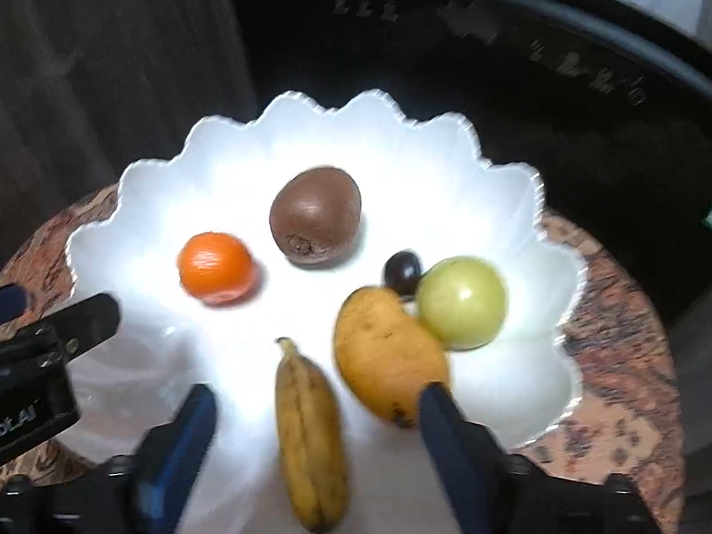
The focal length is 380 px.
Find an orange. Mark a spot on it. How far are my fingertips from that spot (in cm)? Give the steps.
Where the fingertips would meet: at (319, 393), depth ≈ 12.9 cm
Orange: at (216, 268), depth ≈ 20.8 cm
Ahead = object depth - fingertip depth = 20.8 - 12.9 = 7.9 cm
Right of the fingertips ≈ -5.6 cm
Down from the fingertips ≈ -4.7 cm
Total distance = √(ahead² + right² + down²) = √(7.9² + (-5.6)² + (-4.7)²) = 10.8 cm
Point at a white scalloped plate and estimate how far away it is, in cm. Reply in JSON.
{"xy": [433, 198], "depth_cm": 23.6}
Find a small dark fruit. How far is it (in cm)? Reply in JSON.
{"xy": [402, 271], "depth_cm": 20.6}
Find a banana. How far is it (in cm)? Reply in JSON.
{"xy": [309, 427], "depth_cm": 16.1}
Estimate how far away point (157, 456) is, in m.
0.08
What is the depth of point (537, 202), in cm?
17.7
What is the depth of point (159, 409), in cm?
19.4
